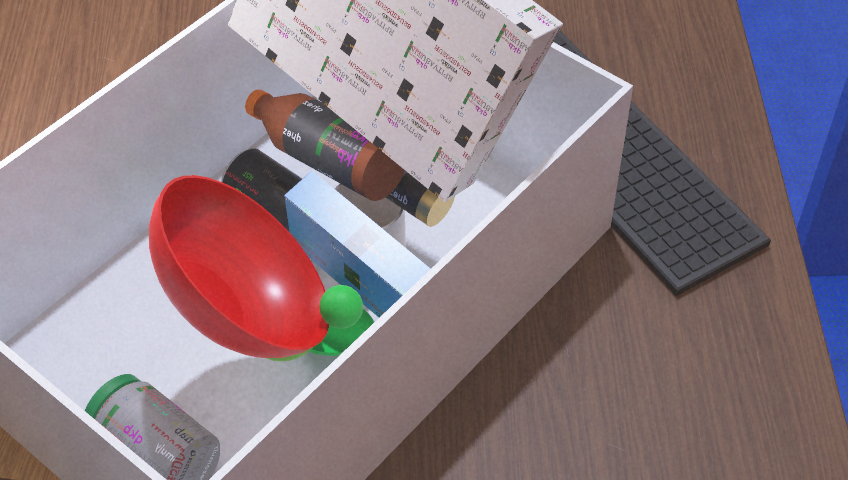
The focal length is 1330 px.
How far back from the lens is the box at (410, 71) (cm)?
Answer: The camera is 124cm from the box at (410, 71).
How far back from the lens is the bottle at (325, 142) (cm)?
Answer: The camera is 133cm from the bottle at (325, 142).
How far back from the lens is the jar at (155, 429) (cm)?
Answer: The camera is 123cm from the jar at (155, 429).
How far back from the lens is the spot at (735, 415) (cm)?
Answer: The camera is 132cm from the spot at (735, 415).
How far back from the lens is the bowl at (234, 270) (cm)?
Answer: The camera is 126cm from the bowl at (234, 270).
How far back from the lens is the spot at (711, 273) (cm)?
Answer: The camera is 142cm from the spot at (711, 273).
please estimate depth for the spot at (221, 102)
In cm, please.
Answer: I'd say 146cm.
What's the as-the-crow-flies distance from the box at (410, 71) to the jar at (155, 429) (cm)?
Answer: I get 41cm.
